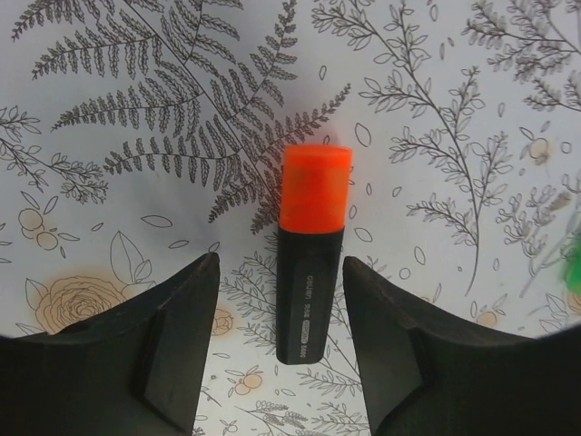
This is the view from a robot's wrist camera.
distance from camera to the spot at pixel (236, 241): 16 centimetres.
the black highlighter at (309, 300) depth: 16 centimetres.
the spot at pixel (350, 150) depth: 14 centimetres.
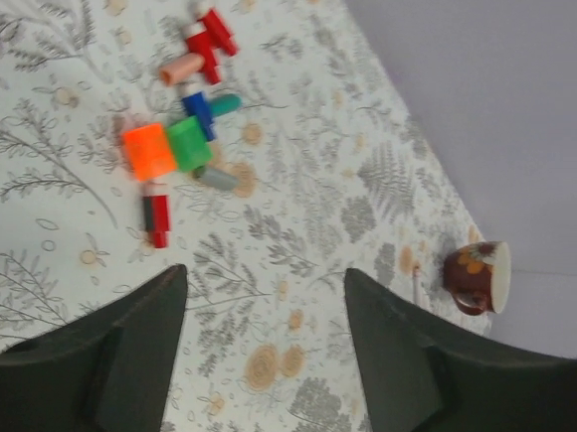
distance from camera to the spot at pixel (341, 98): 41 centimetres.
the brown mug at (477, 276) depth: 59 centimetres.
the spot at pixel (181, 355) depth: 26 centimetres.
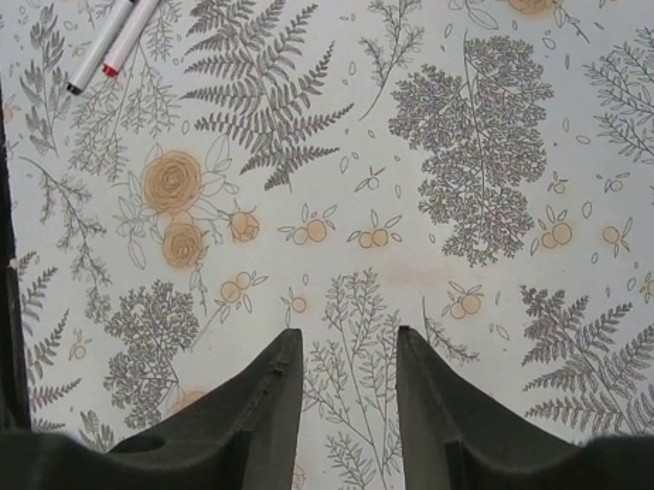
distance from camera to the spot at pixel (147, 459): 7 centimetres.
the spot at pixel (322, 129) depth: 33 centimetres.
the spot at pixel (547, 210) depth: 29 centimetres.
